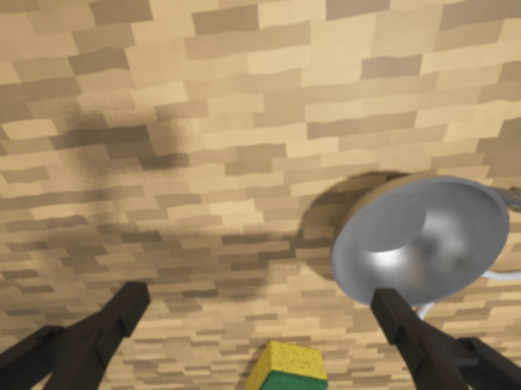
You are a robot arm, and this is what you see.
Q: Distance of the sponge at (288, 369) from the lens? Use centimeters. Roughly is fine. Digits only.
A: 22
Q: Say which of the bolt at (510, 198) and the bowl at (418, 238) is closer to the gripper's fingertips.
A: bowl
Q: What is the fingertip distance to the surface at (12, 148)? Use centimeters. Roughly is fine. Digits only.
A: 20
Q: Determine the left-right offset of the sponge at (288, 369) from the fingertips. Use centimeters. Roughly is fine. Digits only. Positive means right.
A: 3
